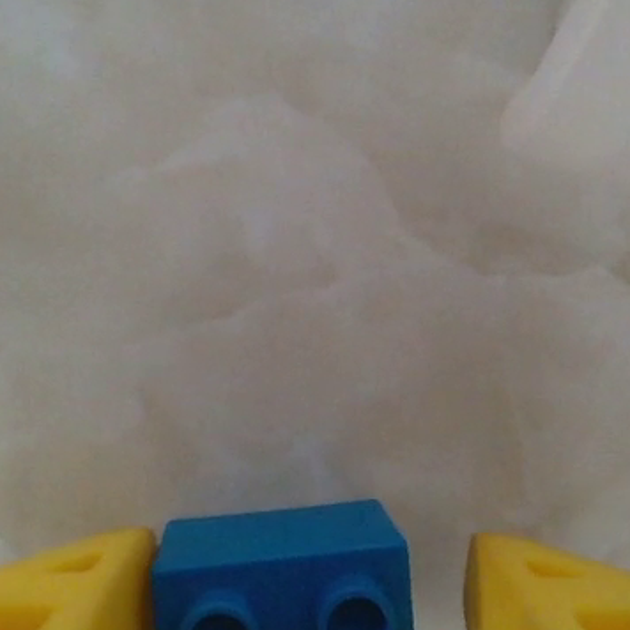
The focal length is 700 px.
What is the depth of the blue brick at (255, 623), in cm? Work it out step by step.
Real size ≈ 3.0 cm
Edges: (157, 629), (411, 614)
Size in pixels = sqrt((411 - 157)^2 + (629 - 614)^2) = 254 px
Distance = focal length * real size / size in pixels = 700 * 3.0 / 254 = 8.3 cm
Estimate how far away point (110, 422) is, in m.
0.101
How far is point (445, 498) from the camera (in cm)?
10.5
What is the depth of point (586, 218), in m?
0.107
